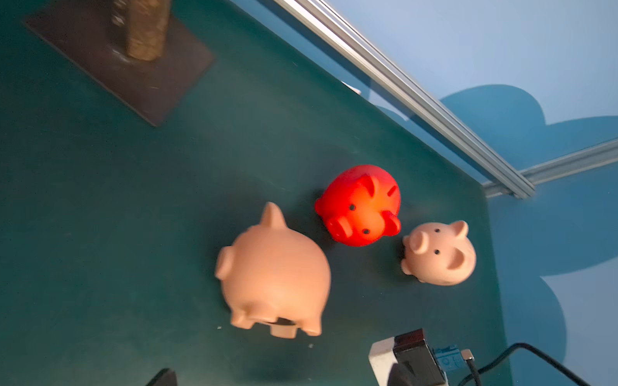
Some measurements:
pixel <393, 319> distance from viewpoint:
17 in
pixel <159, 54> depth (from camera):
12 in
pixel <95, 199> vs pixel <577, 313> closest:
pixel <95, 199>
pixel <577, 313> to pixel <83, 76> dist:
38 in
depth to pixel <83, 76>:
10 in
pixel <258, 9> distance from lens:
17 in
